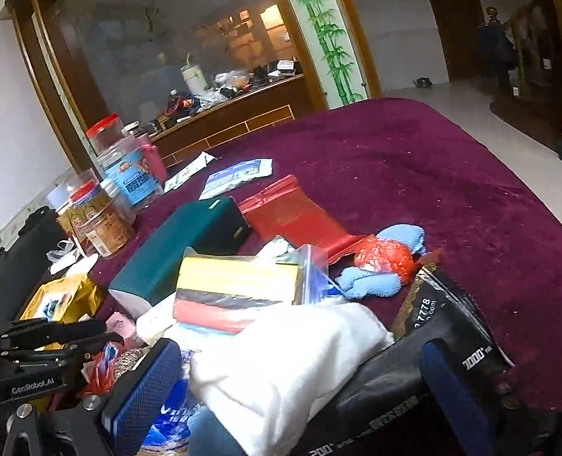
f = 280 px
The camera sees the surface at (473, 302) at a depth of 12 cm.
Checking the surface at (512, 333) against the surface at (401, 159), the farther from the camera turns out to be the surface at (401, 159).
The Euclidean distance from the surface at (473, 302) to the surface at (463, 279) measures 6 cm.
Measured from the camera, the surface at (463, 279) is 17 cm away.
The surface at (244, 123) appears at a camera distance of 121 cm.
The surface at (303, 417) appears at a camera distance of 10 cm.
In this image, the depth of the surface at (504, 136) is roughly 173 cm.
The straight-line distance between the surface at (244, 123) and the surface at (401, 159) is 100 cm.
